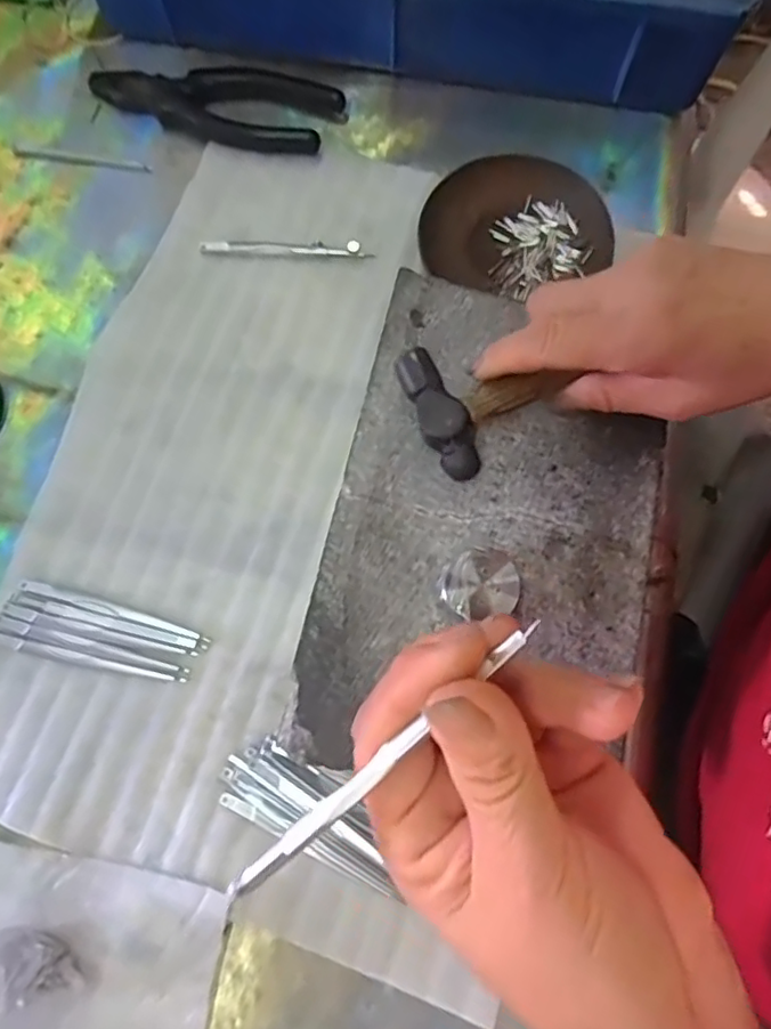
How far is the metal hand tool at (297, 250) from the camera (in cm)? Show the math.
Opposite edges: (199, 250), (373, 254)
True size across the line of sight: about 10.9 cm
Apparent size = sqrt((373 - 199)^2 + (254 - 250)^2) = 174 px
Focal length: about 650 px
Distance from the camera = focal length * true size / apparent size = 650 * 10.9 / 174 = 40.7 cm
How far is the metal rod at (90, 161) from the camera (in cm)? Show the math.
Opposite edges: (12, 151), (149, 167)
True size across the line of sight: about 9.1 cm
Apparent size = sqrt((149 - 12)^2 + (167 - 151)^2) = 138 px
Distance from the camera = focal length * true size / apparent size = 650 * 9.1 / 138 = 42.9 cm
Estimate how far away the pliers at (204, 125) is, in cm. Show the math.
Opposite edges: (90, 75), (346, 121)
True size across the line of sight: about 17.0 cm
Apparent size = sqrt((346 - 90)^2 + (121 - 75)^2) = 260 px
Distance from the camera = focal length * true size / apparent size = 650 * 17.0 / 260 = 42.5 cm
